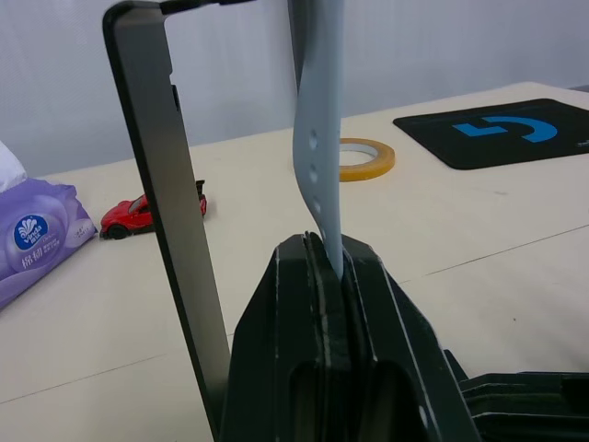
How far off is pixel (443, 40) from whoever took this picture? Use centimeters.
79.3

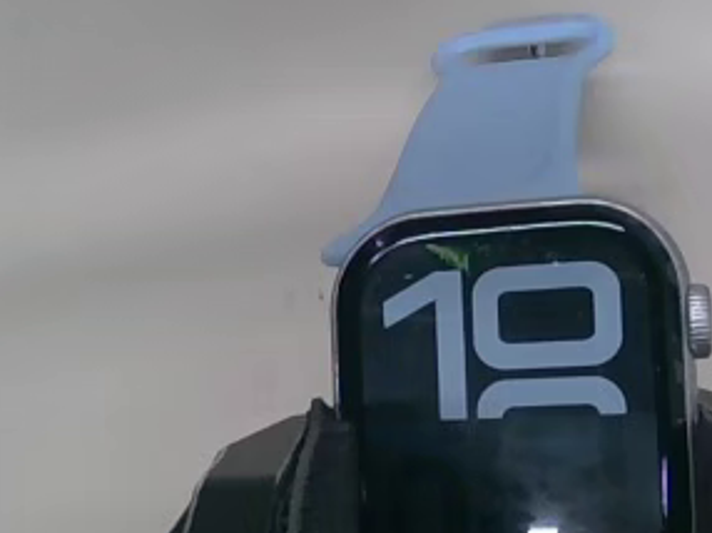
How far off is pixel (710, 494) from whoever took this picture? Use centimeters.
8.6

